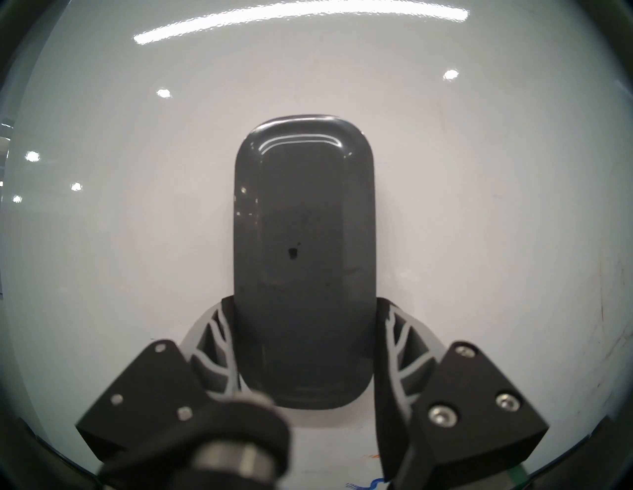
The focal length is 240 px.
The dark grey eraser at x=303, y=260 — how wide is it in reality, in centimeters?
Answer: 5.8 centimeters
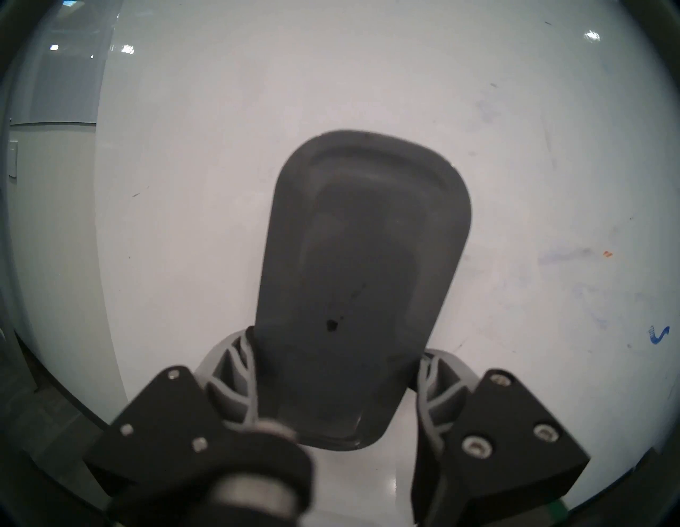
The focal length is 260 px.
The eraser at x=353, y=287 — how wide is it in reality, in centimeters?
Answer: 6.5 centimeters
